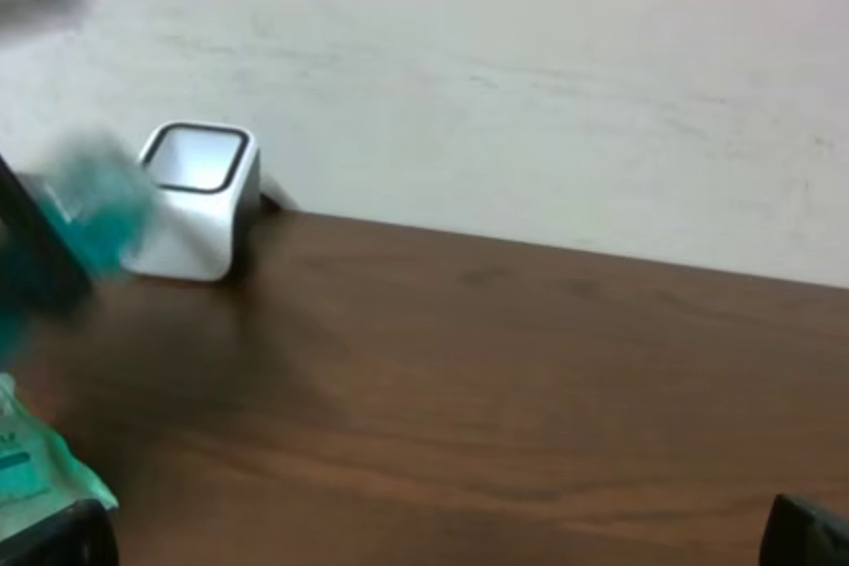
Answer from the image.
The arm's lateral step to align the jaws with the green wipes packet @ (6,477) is 6.9 inches to the left.
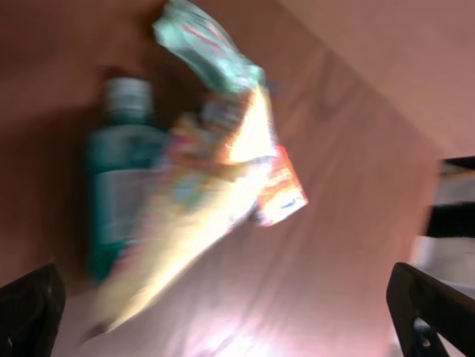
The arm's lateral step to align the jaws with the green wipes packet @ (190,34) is 1.3 inches to the left.
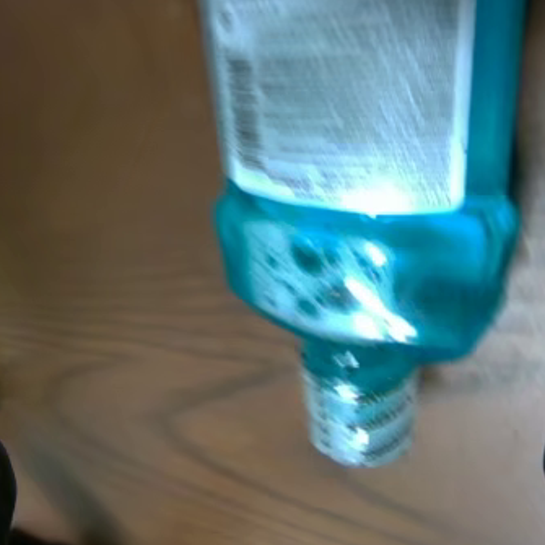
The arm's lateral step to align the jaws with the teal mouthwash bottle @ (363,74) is 0.7 inches to the right.
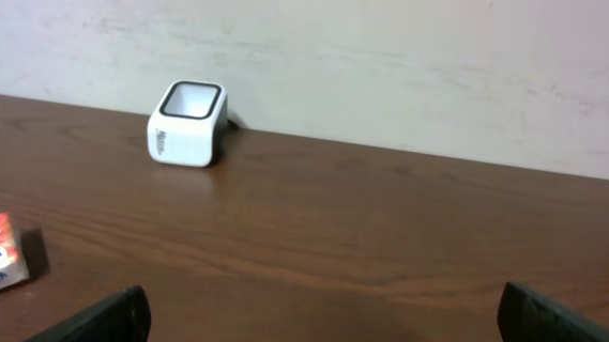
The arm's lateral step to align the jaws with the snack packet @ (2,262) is 9.7 inches to the left.
